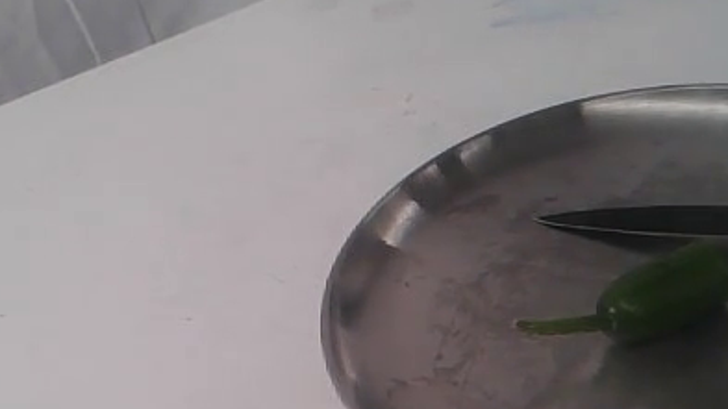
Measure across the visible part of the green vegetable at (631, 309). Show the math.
Physical size ≈ 2.1 cm
Opposite edges: (617, 278), (646, 341)
Size in the image = √((646 - 617)² + (341 - 278)²) = 69 px
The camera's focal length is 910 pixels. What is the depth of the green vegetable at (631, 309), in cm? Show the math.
Depth = focal length × physical size / size in the image = 910 × 2.1 / 69 = 27.7 cm
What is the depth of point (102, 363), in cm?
37.8
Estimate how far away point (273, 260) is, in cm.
40.9
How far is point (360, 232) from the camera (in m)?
0.381
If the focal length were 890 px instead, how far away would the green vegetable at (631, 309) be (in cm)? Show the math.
Depth = focal length × physical size / size in the image = 890 × 2.1 / 69 = 27.1 cm
